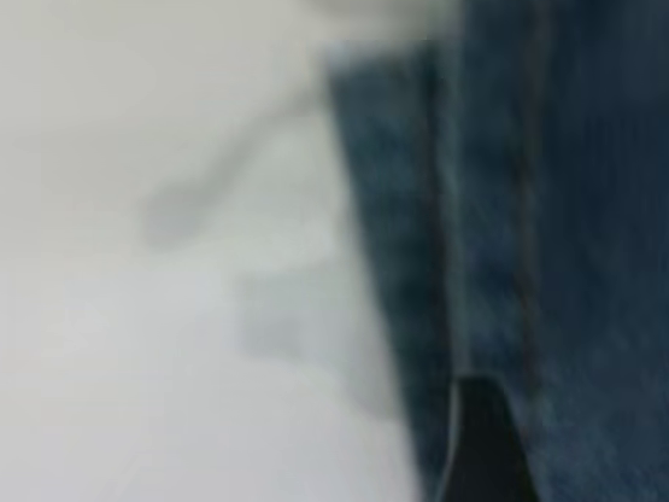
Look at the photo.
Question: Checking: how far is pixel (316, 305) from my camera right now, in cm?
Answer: 16.4 cm

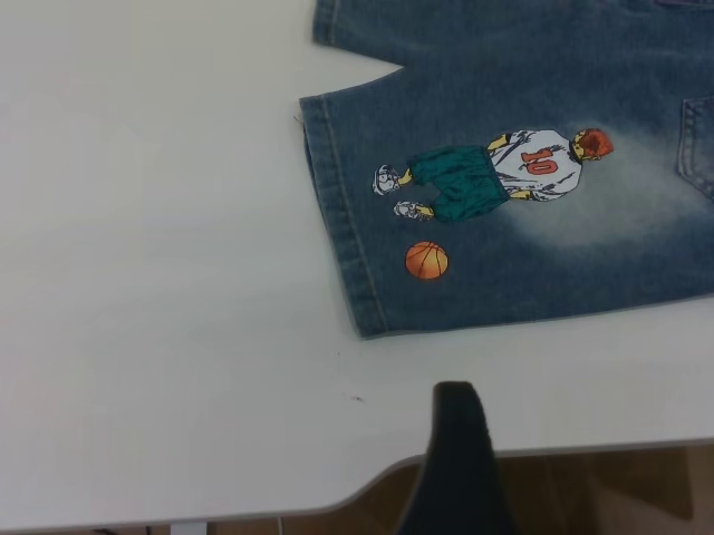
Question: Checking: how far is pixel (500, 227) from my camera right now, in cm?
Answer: 43.2 cm

